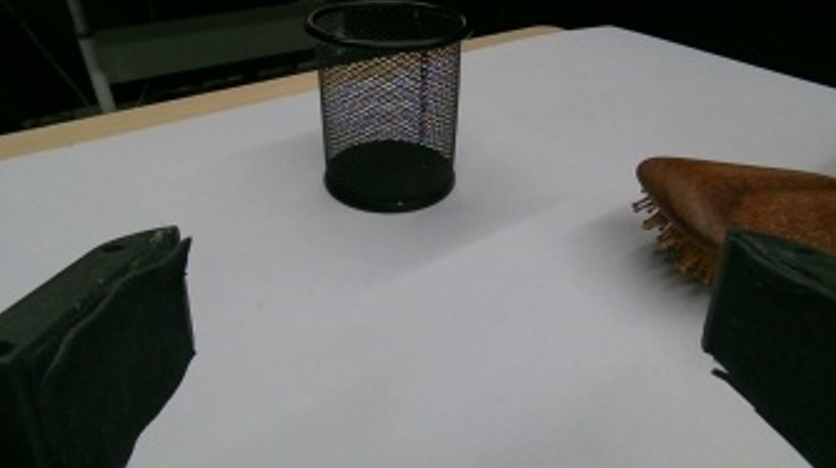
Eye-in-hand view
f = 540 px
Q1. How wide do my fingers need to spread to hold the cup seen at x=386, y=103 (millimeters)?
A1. Something like 74 millimeters.

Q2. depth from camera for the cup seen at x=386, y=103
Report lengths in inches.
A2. 11.0 inches, roughly.

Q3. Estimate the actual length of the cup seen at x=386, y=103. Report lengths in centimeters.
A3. Estimated 12.5 centimeters.

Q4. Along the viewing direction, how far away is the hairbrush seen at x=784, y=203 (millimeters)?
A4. Around 245 millimeters.

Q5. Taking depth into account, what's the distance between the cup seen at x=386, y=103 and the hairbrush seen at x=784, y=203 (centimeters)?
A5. Just about 19.3 centimeters.

